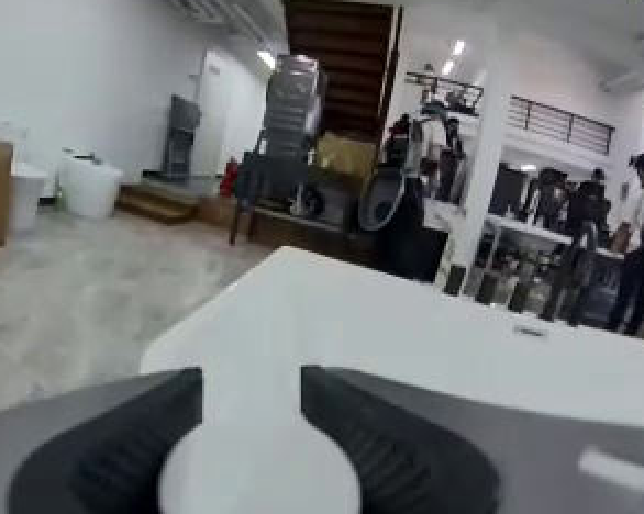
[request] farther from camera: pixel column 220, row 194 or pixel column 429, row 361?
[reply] pixel column 220, row 194
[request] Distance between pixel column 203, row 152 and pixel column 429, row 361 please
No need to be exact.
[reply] roughly 4.8 m
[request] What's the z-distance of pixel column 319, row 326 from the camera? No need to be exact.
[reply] roughly 0.9 m
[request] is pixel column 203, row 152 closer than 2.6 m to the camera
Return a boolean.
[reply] false
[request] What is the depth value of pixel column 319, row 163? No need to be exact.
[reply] roughly 3.0 m
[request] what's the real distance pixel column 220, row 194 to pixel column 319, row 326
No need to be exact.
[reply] roughly 3.1 m
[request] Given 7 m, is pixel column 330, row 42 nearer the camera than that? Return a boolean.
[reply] true
